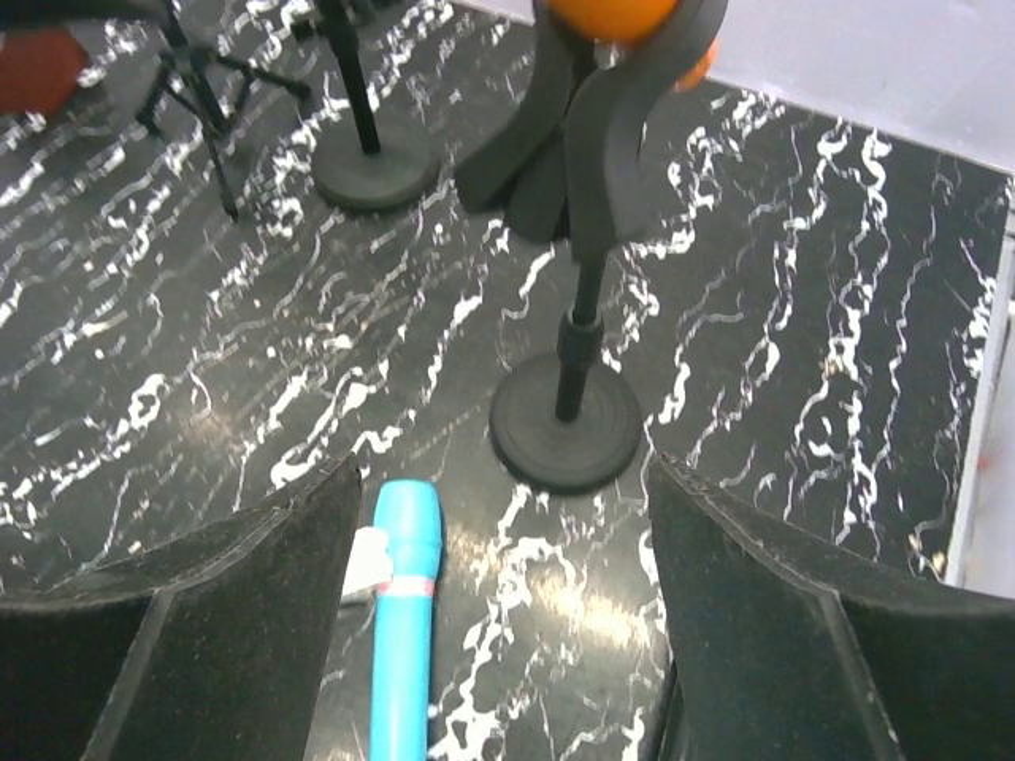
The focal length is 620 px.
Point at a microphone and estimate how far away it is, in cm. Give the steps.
Pixel: (406, 516)
Opposite edges: (375, 620), (432, 621)
Span in pixels = √((432 - 375)² + (621 - 620)²) = 57 px
Physical span ≈ 3.4 cm
Depth = focal length × physical span / span in pixels = 620 × 3.4 / 57 = 37.0 cm
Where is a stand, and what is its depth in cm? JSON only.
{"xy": [559, 167], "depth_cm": 16.9}
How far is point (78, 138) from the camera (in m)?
0.586
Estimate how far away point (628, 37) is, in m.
0.145
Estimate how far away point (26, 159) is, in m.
0.575
